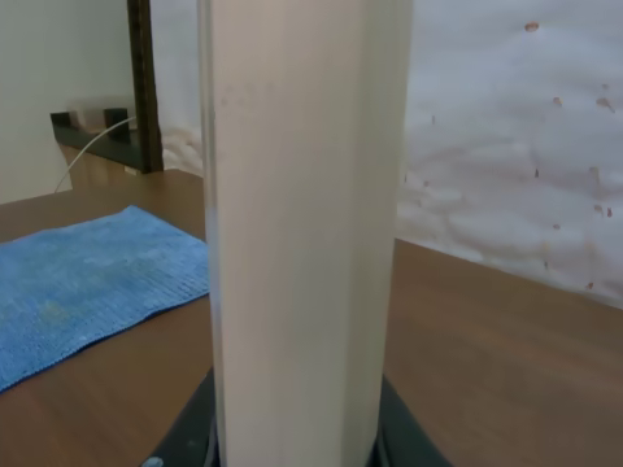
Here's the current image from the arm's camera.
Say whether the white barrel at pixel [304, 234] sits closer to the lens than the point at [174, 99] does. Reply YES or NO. YES
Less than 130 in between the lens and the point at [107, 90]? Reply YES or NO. YES
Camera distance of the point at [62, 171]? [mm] around 1578 mm
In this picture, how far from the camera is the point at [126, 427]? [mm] around 272 mm
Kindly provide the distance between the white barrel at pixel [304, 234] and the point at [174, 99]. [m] around 0.923 m
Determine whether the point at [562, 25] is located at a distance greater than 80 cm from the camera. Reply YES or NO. NO
